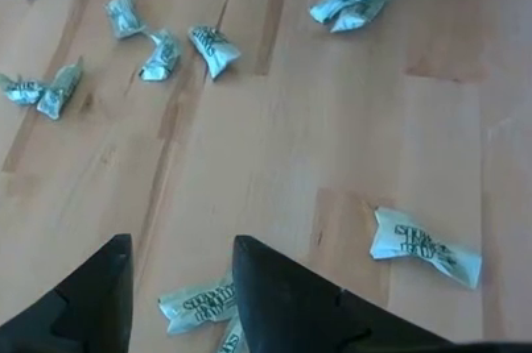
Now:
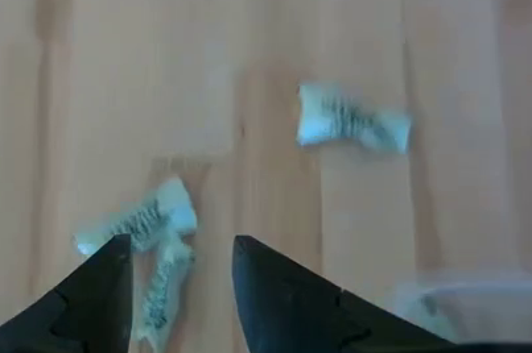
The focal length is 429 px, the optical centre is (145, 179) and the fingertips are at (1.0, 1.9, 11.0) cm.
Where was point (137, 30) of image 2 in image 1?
[242, 142]
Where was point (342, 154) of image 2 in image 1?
[413, 274]
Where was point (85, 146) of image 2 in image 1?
[182, 226]
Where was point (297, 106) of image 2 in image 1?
[373, 224]
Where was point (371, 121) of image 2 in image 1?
[443, 248]
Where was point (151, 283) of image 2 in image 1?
out of view
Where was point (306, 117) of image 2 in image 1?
[381, 234]
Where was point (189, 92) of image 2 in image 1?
[277, 197]
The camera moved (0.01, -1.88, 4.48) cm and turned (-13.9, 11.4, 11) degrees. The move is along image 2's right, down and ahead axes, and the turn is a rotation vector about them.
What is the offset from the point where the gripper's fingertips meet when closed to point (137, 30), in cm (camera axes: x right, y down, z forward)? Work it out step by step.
Match in image 1: (242, 142)
Lens distortion: small
With the camera's turn undone = (242, 142) rotated by (13.9, -11.4, -11) degrees = (139, 25)
Disparity in y = 25 - 30 = -5 px, too small to triangulate
Depth by eye ≈ 23.1 cm
Right of the camera = (x - centre x) · depth / focal length = (137 - 145) · 23.1 / 429 = -0.4 cm
Down from the camera = (y - centre y) · depth / focal length = (30 - 179) · 23.1 / 429 = -8.0 cm
Offset = (right, down, depth) - fingertips = (-0.4, -8.0, 23.1) - (1.0, 1.9, 11.0) = (-1.4, -9.9, 12.1) cm
If I closed now, would that point be between the fingertips? no
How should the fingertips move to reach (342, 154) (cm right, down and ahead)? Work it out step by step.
Match in image 1: (413, 274)
Lens distortion: small
With the camera's turn undone = (413, 274) rotated by (13.9, -11.4, -11) degrees = (307, 125)
Disparity in x = 307 - 342 = -35 px
Pixels from centre = 307 - 145 = 162 px
Depth = (focal length · move right - pixels from centre · move ahead) / disparity = (429 · 0.01 - 162 · 4.48) / (-35) = (4.29 - 725.76) / (-35) = -721.47 / (-35) = 20.6 cm
Right of the camera = (x - centre x) · depth / focal length = (342 - 145) · 20.6 / 429 = 9.5 cm
Down from the camera = (y - centre y) · depth / focal length = (154 - 179) · 20.6 / 429 = -1.2 cm
Offset = (right, down, depth) - fingertips = (9.5, -1.2, 20.6) - (1.0, 1.9, 11.0) = (8.5, -3.1, 9.6) cm
If I closed now, would that point be between the fingertips? no
